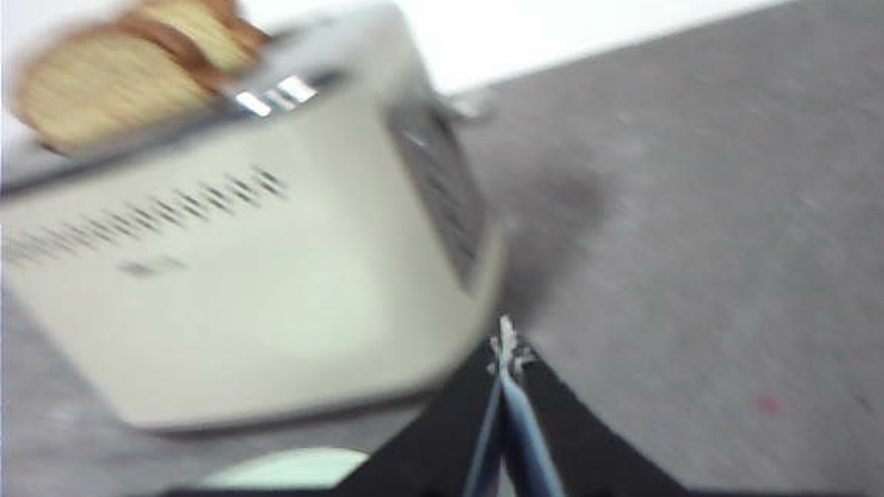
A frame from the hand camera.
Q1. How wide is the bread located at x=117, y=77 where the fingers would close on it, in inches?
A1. 2 inches

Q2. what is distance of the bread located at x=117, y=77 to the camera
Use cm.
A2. 32 centimeters

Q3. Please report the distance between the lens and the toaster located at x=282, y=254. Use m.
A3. 0.32 meters

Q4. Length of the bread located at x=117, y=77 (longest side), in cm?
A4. 9 centimeters

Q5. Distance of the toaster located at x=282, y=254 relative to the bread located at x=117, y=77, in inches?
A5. 4 inches

